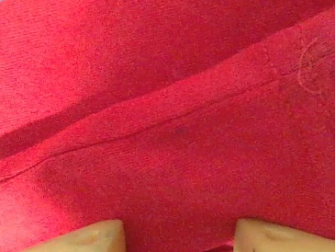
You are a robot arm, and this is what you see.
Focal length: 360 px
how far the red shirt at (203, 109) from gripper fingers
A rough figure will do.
Distance is 3 centimetres.
